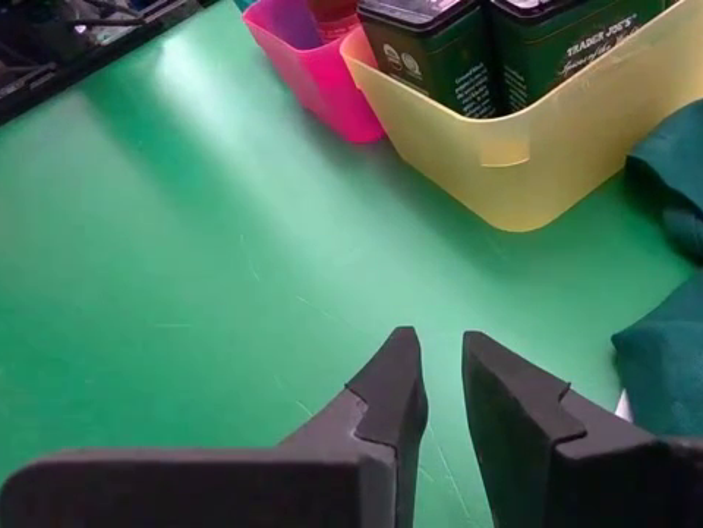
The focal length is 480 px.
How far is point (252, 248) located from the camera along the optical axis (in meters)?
0.275

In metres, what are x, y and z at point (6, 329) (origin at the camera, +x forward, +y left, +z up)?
(0.320, 0.217, -0.041)

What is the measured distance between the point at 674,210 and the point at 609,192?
1.46 inches

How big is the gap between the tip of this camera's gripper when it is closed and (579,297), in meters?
0.096

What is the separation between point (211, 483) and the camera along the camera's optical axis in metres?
0.035

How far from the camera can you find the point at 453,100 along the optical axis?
0.201 m

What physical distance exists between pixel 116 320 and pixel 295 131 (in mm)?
168

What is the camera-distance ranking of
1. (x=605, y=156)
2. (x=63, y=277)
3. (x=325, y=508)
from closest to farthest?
(x=325, y=508) < (x=605, y=156) < (x=63, y=277)

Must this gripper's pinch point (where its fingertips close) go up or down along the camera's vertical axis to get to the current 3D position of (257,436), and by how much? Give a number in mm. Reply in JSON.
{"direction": "down", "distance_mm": 50}

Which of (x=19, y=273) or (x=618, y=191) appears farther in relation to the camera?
(x=19, y=273)

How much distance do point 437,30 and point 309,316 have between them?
5.25 inches

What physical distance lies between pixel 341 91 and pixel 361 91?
0.012 metres

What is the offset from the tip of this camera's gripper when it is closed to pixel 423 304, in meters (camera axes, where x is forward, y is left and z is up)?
(0.096, -0.011, 0.002)

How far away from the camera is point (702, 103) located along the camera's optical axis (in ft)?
0.547

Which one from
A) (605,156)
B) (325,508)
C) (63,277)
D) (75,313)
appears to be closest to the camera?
(325,508)

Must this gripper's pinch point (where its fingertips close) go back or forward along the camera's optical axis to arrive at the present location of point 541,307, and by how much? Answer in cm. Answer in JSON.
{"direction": "forward", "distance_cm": 7.3}

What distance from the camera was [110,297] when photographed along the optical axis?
0.980 ft

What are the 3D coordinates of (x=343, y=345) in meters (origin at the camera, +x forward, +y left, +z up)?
(0.207, 0.003, -0.035)

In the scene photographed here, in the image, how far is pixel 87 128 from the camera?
506 millimetres

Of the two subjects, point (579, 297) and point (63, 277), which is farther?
point (63, 277)

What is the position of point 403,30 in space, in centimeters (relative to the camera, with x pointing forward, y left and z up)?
(18.9, -2.1, 9.3)

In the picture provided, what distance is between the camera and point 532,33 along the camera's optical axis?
6.41 inches

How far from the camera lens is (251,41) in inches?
19.44

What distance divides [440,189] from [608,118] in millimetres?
89

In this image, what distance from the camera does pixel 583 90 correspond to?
158 millimetres

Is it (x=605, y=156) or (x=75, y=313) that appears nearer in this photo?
(x=605, y=156)

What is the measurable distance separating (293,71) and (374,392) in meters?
0.251
